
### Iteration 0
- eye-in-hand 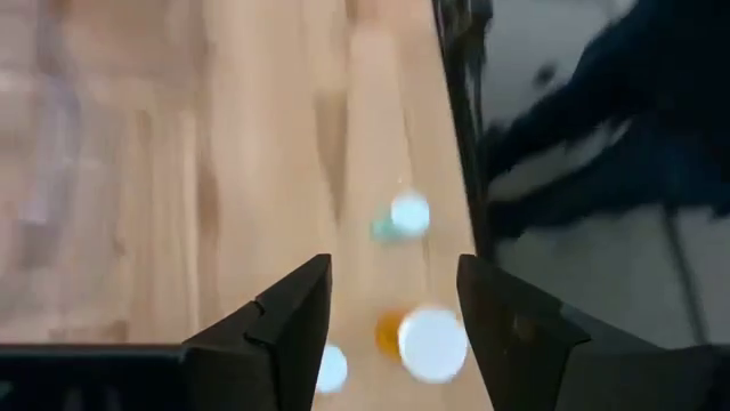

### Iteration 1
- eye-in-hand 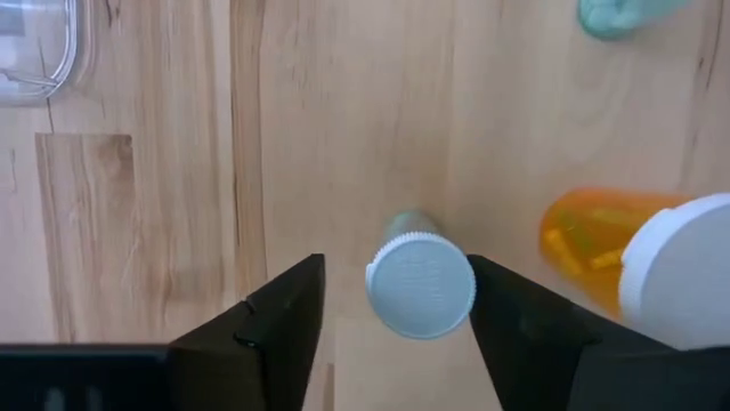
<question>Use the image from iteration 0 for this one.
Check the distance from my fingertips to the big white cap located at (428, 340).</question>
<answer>I'd put it at 14.0 centimeters.</answer>
